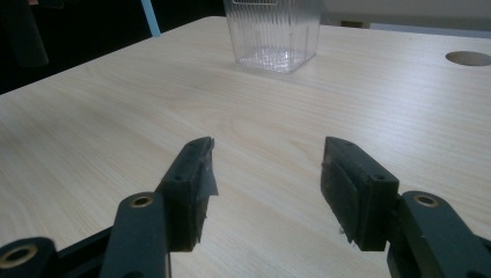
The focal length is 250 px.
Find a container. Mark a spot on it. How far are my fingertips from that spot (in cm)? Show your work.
Where the fingertips would meet: pixel (264, 153), depth ≈ 11.2 cm
Container: pixel (273, 26), depth ≈ 30.4 cm
Ahead = object depth − fingertip depth = 30.4 − 11.2 = 19.2 cm
Right of the fingertips ≈ 2.6 cm
Down from the fingertips ≈ -14.3 cm
Total distance = √(ahead² + right² + down²) = √(19.2² + 2.6² + (-14.3)²) = 24.1 cm
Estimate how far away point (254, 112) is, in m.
0.273
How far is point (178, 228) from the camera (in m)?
0.072
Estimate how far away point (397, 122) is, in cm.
23.4
